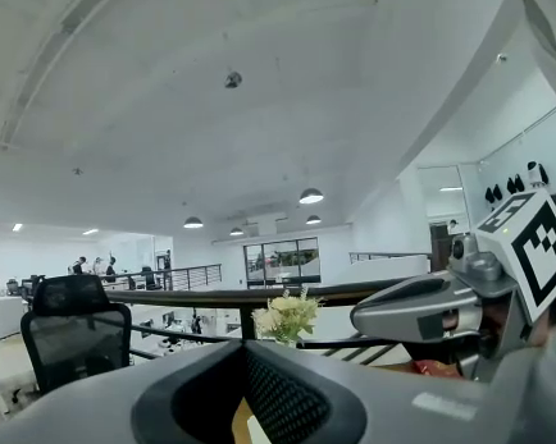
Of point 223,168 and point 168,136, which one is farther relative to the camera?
point 223,168

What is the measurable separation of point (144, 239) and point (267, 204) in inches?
140.63

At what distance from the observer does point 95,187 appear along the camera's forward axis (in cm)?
281.1

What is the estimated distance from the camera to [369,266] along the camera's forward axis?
1.981 metres

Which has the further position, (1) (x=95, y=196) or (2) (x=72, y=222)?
(1) (x=95, y=196)

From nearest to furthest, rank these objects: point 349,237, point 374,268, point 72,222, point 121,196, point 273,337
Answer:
point 273,337, point 374,268, point 72,222, point 121,196, point 349,237

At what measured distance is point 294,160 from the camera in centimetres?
421.1

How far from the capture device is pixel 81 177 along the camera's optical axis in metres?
2.505

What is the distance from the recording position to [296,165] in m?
4.381

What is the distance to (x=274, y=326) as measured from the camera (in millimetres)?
418

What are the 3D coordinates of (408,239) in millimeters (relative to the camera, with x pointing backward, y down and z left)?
(-3018, 236, -2157)

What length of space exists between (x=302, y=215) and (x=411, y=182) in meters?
3.469

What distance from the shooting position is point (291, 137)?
357.7cm

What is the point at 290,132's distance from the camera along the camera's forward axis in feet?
11.351

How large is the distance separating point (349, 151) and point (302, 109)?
1519 mm

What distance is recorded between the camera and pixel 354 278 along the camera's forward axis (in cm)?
196.2

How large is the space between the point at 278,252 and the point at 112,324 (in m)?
5.507

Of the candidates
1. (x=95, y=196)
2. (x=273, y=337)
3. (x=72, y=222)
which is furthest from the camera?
(x=95, y=196)

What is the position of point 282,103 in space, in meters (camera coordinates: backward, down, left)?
(-2.863, -1.835, -0.112)

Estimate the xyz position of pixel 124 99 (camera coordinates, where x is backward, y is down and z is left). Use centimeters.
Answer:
(-203.0, -181.7, 200.3)

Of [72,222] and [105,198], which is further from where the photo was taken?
[105,198]

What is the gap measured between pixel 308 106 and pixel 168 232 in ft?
13.975

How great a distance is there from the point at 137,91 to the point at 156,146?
3.974 feet
